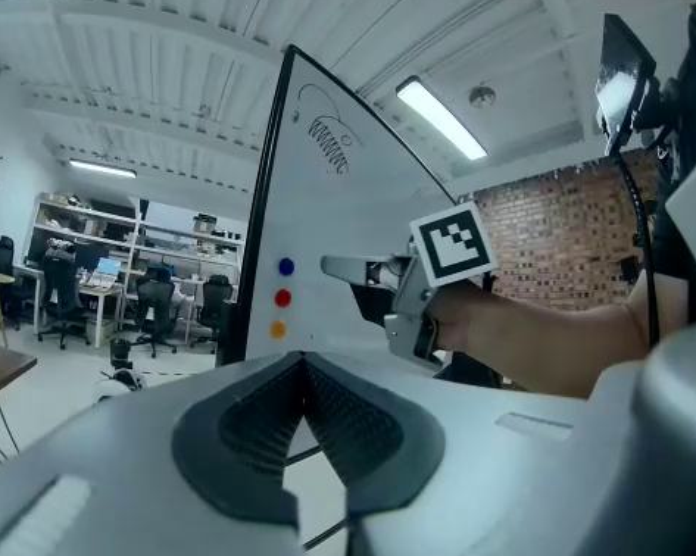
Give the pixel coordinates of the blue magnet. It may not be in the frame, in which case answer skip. column 284, row 265
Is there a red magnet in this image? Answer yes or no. yes
